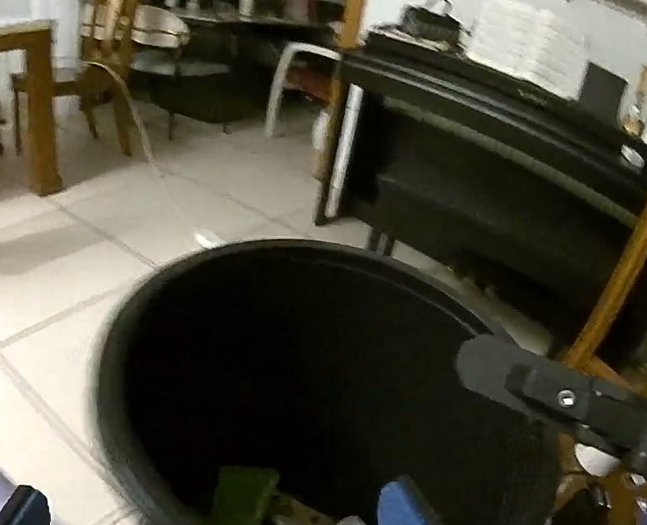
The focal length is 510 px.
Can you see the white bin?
no
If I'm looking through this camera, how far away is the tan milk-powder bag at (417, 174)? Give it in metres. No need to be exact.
not found
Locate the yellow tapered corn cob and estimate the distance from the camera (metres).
not visible
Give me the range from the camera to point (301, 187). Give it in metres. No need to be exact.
around 2.5 m
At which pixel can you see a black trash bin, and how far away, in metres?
(142, 335), 0.3 m
